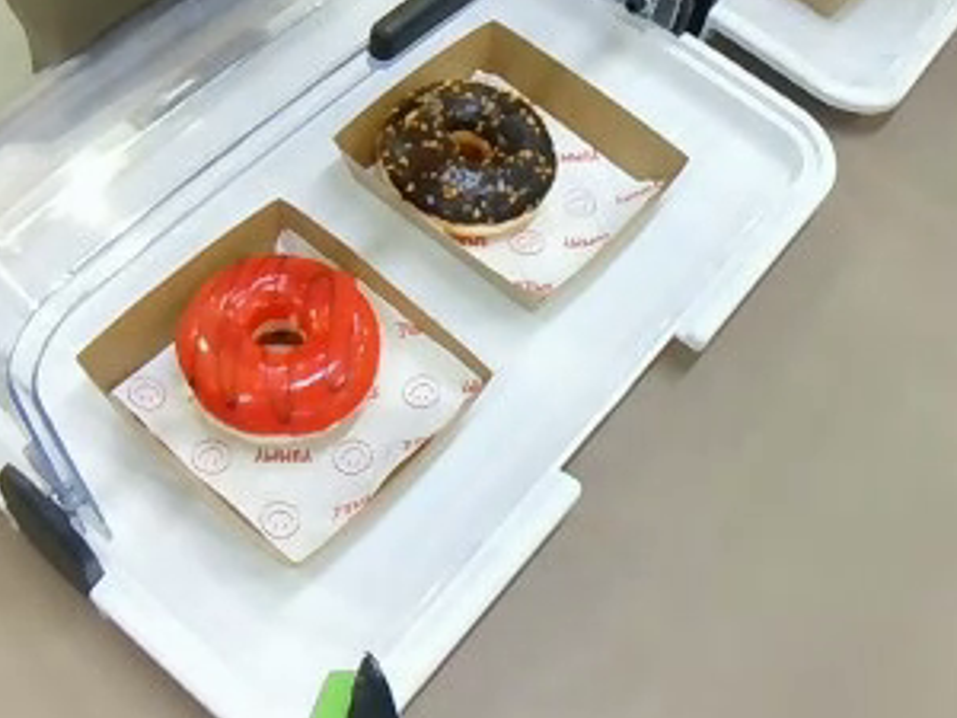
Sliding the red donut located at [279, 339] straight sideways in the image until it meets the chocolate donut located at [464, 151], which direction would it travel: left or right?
right
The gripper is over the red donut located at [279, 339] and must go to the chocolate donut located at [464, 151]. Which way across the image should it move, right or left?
right
